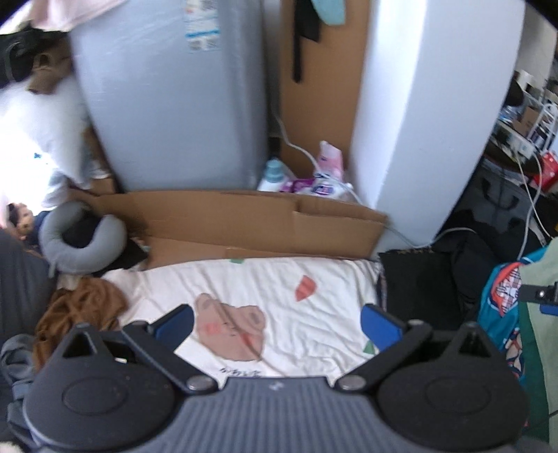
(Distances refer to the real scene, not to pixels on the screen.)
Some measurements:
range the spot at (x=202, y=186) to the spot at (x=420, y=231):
0.644 metres.
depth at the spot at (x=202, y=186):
0.723 metres.
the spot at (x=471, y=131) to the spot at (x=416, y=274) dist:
0.397 metres.
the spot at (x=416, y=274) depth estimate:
0.622 metres.
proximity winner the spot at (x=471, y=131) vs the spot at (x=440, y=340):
The spot at (x=440, y=340).
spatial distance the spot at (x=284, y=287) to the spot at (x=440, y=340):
0.646 metres.
